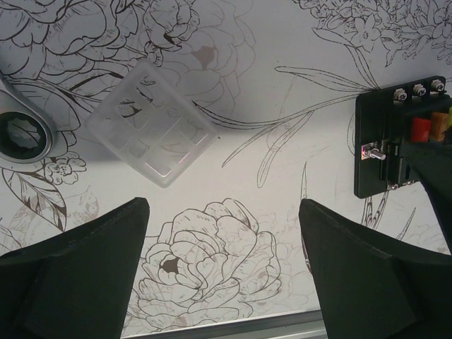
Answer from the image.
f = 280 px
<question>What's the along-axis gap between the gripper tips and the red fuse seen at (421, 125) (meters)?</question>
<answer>It's 0.058 m.</answer>
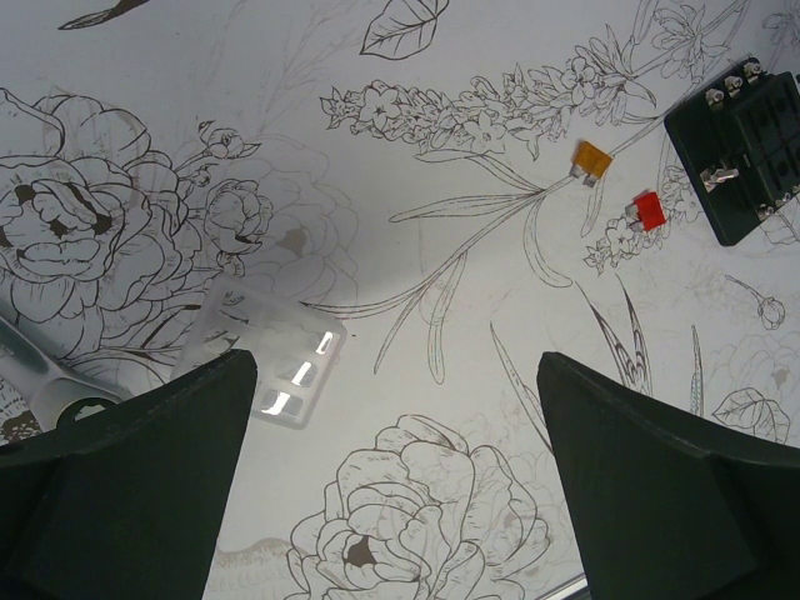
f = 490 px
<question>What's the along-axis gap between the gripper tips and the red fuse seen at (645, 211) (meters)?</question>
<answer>It's 0.126 m.</answer>
